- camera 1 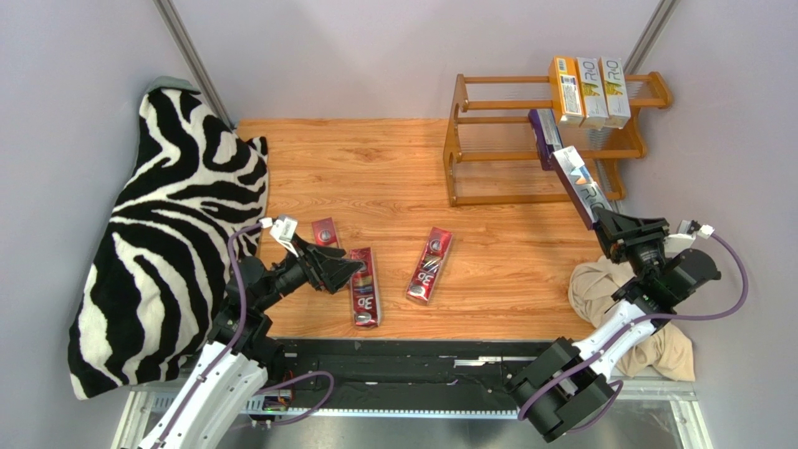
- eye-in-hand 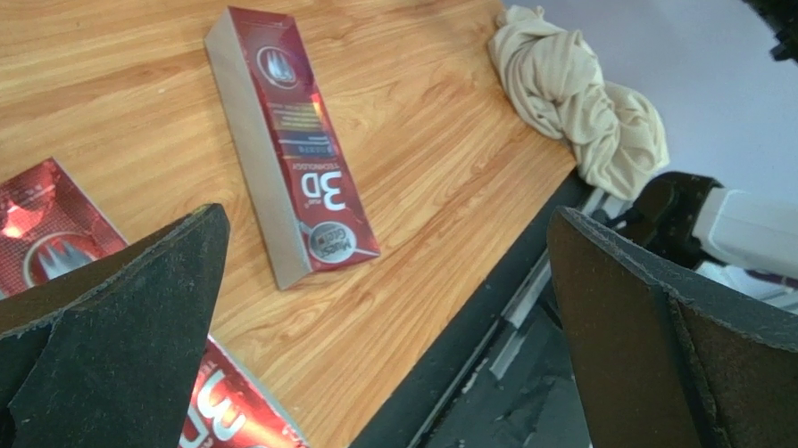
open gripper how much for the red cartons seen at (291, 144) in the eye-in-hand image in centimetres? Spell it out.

Seven centimetres.

